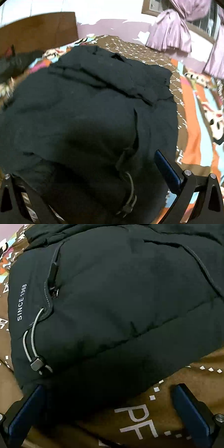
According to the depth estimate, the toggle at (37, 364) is 0.099 meters from the camera.
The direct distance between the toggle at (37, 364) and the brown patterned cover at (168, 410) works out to 0.098 meters.
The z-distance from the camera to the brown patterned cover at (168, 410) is 0.090 meters.
